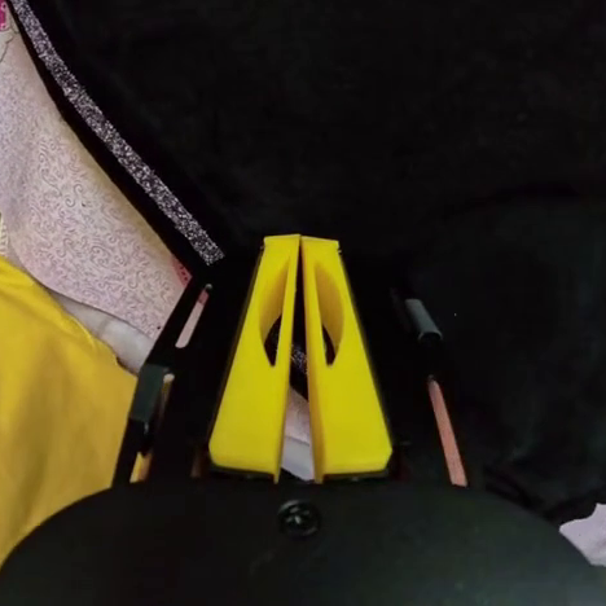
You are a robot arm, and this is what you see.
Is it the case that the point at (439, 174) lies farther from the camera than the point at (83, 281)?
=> No
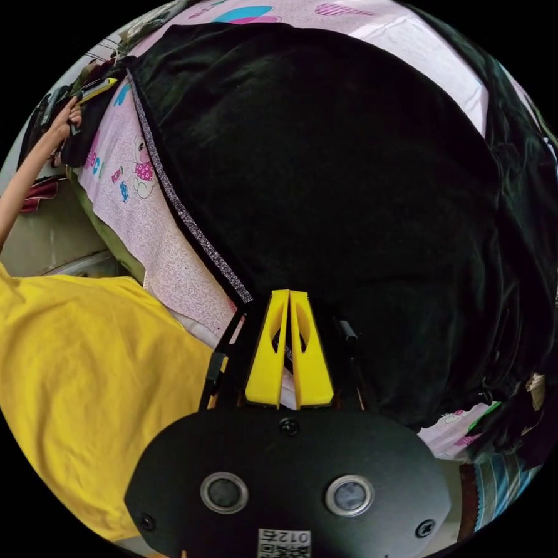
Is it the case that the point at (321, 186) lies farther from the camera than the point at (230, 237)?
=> No
